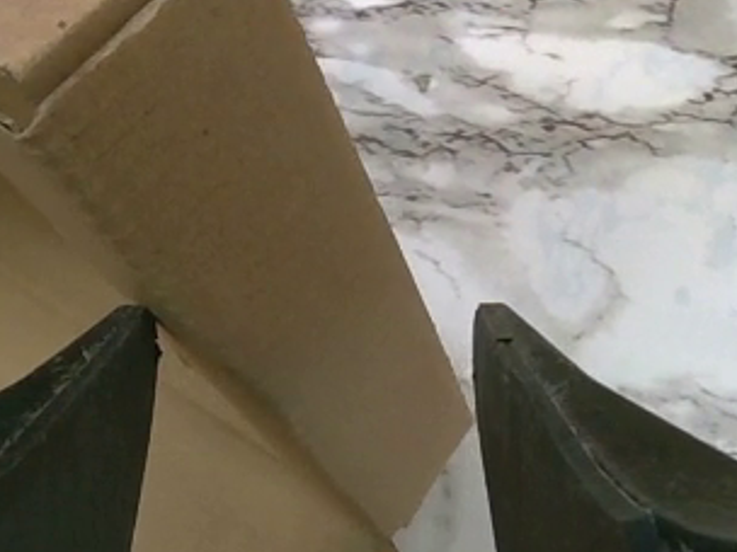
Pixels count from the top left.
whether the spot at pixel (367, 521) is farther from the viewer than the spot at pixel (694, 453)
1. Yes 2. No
1

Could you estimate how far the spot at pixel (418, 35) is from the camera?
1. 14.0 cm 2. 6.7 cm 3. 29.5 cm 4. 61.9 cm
3

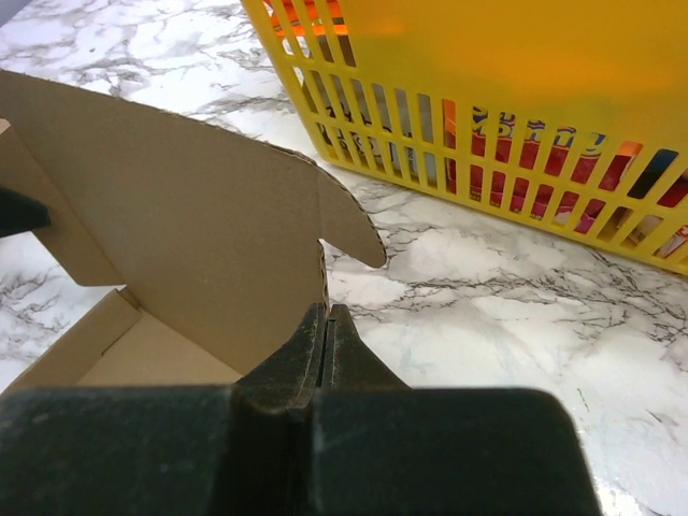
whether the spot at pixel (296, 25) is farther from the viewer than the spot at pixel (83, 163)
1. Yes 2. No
1

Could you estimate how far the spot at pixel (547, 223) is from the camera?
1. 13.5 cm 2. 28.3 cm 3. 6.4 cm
2

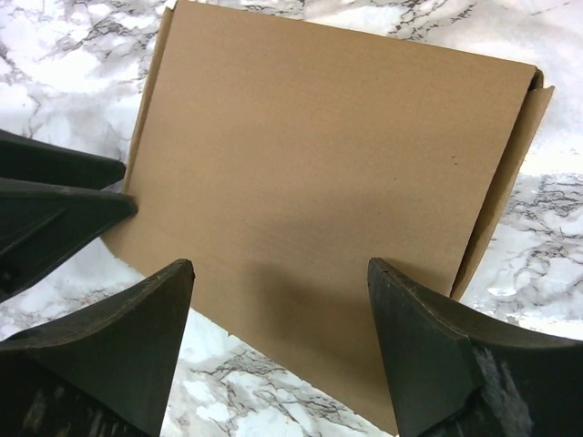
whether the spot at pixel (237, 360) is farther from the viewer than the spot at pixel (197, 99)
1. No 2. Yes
2

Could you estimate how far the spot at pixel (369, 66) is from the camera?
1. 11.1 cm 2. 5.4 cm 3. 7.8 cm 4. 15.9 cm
4

